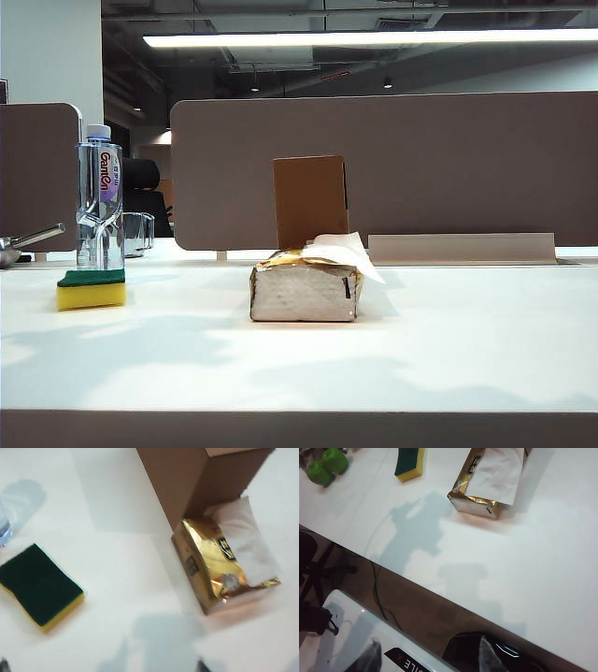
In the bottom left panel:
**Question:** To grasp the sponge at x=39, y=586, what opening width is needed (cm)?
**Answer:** 7 cm.

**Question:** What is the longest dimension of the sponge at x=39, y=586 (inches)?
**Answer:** 4 in.

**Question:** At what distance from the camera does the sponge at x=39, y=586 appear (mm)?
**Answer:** 392 mm.

